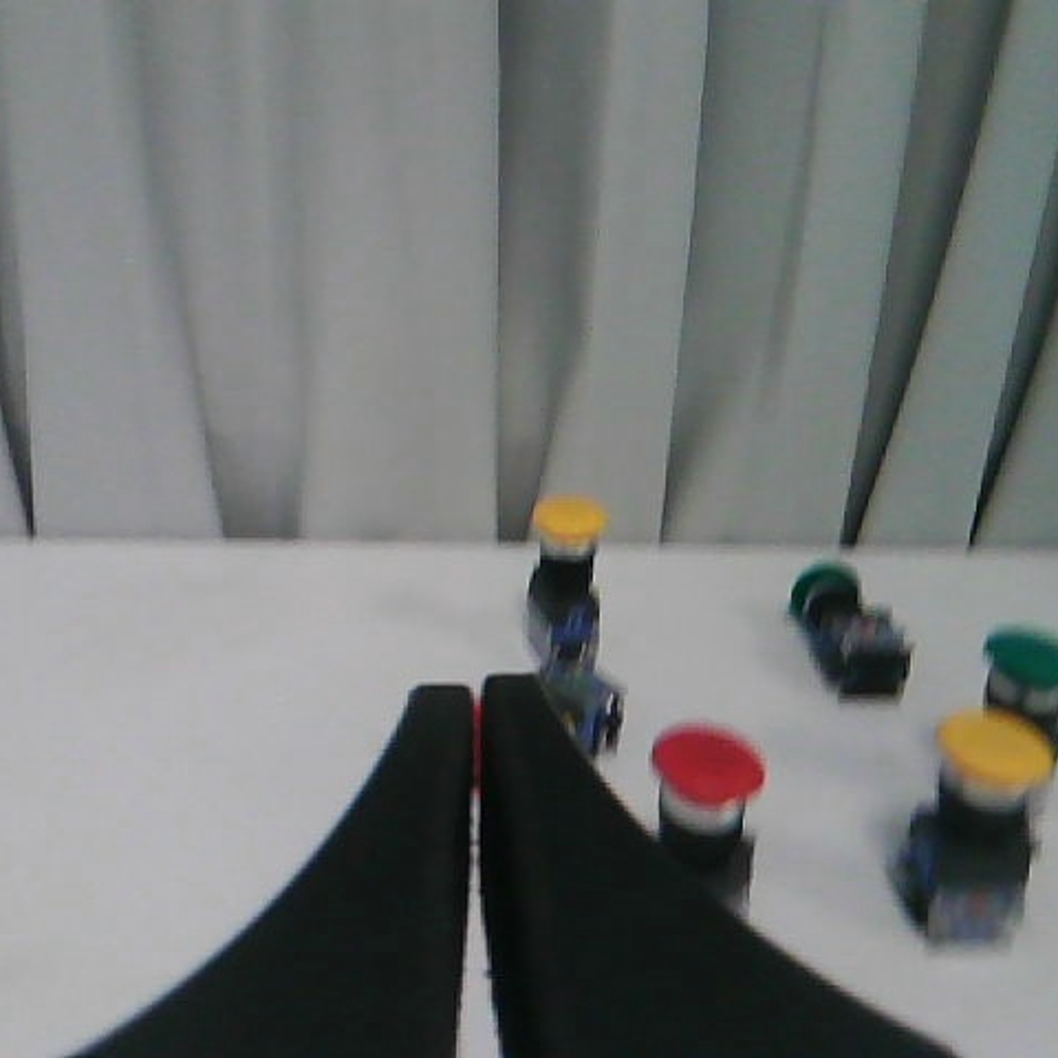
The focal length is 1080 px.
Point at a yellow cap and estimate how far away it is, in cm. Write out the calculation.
Position in the image: (992, 748)
Endpoints: (944, 750), (1050, 750)
Span in the image = 1050 - 944 = 106 px
Physical span: about 3.5 cm
Depth = focal length * physical span / span in the image = 1080 * 3.5 / 106 = 35.7 cm
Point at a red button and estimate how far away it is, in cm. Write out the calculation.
Position in the image: (704, 761)
Endpoints: (653, 765), (763, 765)
Span in the image = 763 - 653 = 110 px
Physical span: about 3.6 cm
Depth = focal length * physical span / span in the image = 1080 * 3.6 / 110 = 35.3 cm
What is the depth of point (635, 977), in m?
0.066
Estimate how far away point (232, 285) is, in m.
0.620
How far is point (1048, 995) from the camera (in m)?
0.377
